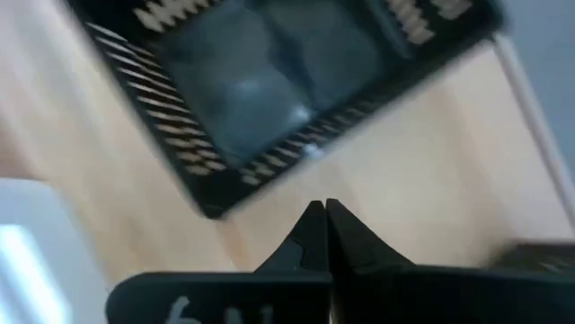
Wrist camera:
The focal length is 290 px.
Prompt: More than 9cm between the camera and the spot at <167, 209>?
Response: Yep.

Prompt: More than 10cm between the camera and the spot at <199, 85>?
Response: Yep.

Prompt: More than 12cm between the camera and the spot at <86, 247>?
Response: Yep.

